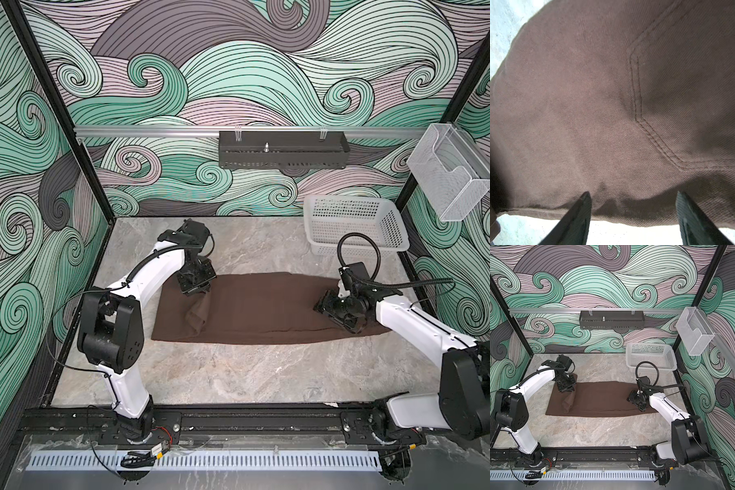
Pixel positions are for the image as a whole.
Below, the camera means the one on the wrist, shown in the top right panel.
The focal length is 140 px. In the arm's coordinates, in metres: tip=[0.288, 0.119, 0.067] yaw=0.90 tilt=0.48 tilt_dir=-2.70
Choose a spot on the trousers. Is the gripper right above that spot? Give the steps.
Trousers: pixel (580, 105)
Spot straight below the gripper: (652, 160)
Gap right in the image: about -0.086 m
Gap up in the image: about 0.046 m
Image right, in the arm's axes = (cos(yaw), sin(yaw)) = (cos(0.90), sin(0.90)) = (0.622, 0.783)
Image up, in the arm's axes = (-sin(yaw), cos(yaw)) = (-0.783, 0.622)
Move = gap right * image right + gap up * image up = -0.086 * (0.622, 0.783) + 0.046 * (-0.783, 0.622) = (-0.090, -0.039) m
Goal = tip + move = (0.288, 0.119) + (-0.090, -0.039) = (0.198, 0.080) m
Length of the move = sqrt((-0.090)^2 + (-0.039)^2) = 0.098 m
Lined up (within 0.02 m)? 0.098 >= 0.02, so no
